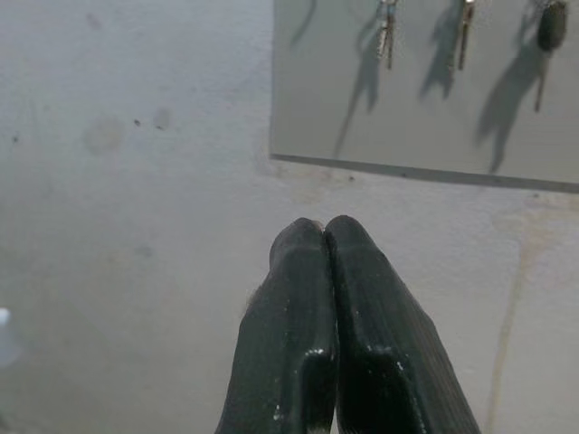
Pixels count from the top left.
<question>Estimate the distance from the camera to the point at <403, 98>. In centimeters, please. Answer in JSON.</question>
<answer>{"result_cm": 31.0}</answer>
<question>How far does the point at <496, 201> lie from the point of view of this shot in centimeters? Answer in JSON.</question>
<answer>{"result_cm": 32.1}</answer>
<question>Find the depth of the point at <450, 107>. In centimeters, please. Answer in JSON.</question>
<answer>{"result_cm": 30.1}</answer>
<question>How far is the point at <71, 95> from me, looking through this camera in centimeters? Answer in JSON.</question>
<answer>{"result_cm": 43.7}</answer>
